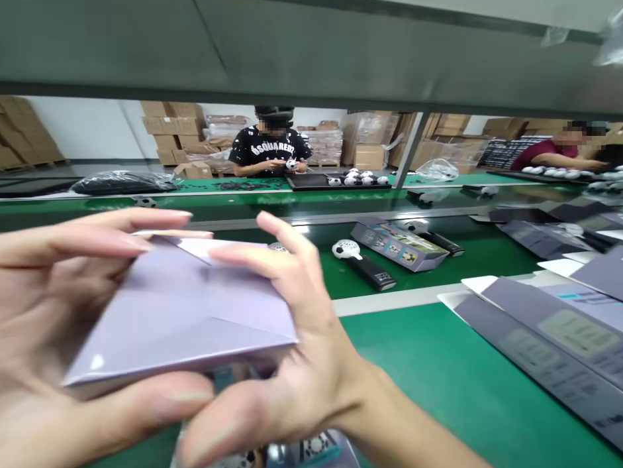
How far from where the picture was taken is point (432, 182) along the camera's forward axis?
1.406 m

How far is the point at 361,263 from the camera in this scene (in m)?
0.443

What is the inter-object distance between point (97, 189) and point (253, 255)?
122.6 cm

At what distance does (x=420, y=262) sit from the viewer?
451 mm

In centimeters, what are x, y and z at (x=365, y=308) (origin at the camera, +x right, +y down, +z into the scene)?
(9.5, 17.8, 38.2)

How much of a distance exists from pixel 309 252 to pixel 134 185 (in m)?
1.160

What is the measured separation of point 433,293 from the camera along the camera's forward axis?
1.352 ft

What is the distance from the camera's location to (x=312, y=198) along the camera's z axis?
1210 millimetres

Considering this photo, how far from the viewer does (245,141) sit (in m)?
1.185

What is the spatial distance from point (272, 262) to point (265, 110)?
1.177 m

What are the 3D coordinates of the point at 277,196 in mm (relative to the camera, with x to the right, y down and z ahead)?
(-225, -324, 1343)

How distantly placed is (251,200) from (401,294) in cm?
127.9

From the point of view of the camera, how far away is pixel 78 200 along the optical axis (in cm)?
86.2

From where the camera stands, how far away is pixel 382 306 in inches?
15.25

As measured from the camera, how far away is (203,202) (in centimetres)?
111.6

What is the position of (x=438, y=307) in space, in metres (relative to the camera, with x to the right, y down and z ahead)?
(0.228, 0.175, 0.386)
